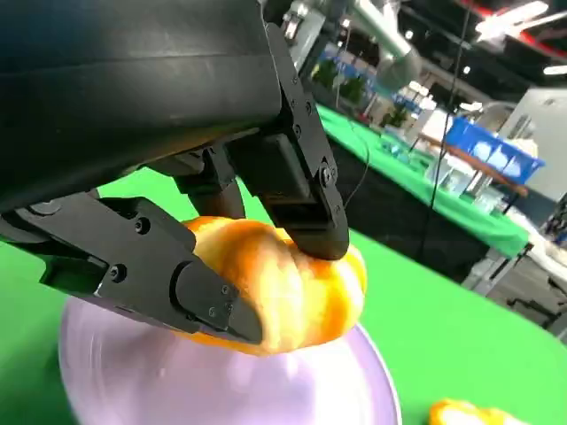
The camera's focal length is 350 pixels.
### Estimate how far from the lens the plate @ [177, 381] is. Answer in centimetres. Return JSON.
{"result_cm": 17.7}

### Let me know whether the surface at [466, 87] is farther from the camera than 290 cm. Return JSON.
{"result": true}

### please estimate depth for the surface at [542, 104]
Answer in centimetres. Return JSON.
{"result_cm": 127.5}

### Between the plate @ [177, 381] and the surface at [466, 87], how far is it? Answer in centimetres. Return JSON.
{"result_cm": 567.9}

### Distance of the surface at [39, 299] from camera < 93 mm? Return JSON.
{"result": false}

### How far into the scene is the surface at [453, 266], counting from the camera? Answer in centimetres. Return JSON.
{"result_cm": 89.0}

